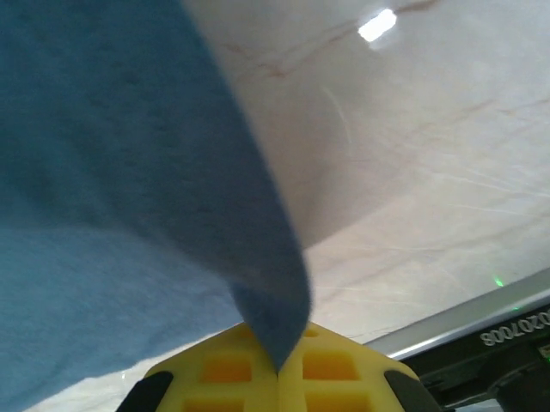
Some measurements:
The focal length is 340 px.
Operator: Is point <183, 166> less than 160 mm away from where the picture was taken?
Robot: yes
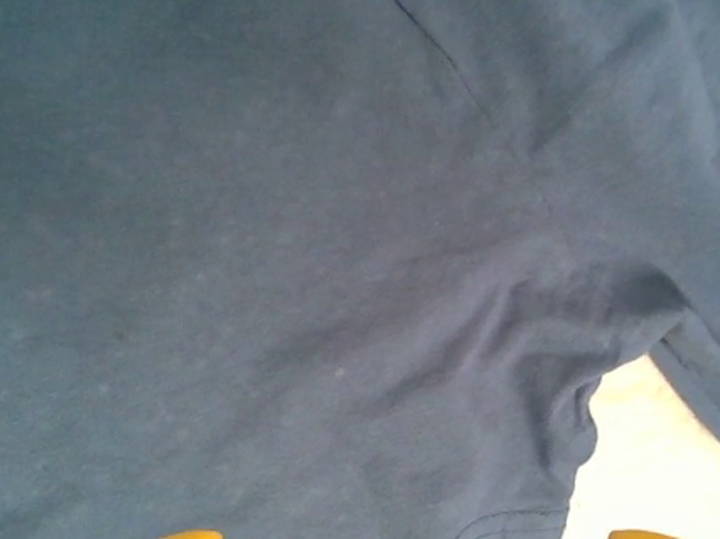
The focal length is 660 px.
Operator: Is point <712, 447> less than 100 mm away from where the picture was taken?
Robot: no
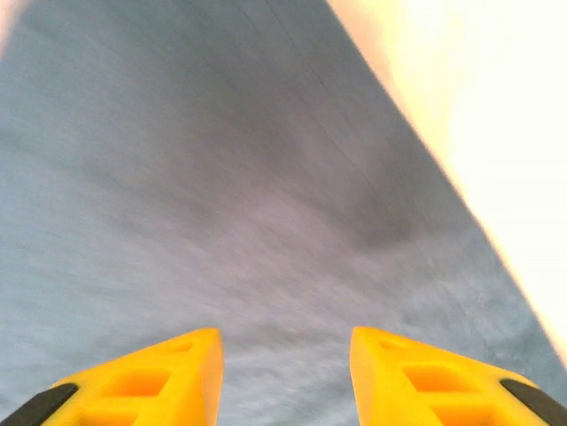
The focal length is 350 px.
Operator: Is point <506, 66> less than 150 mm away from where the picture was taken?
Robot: yes
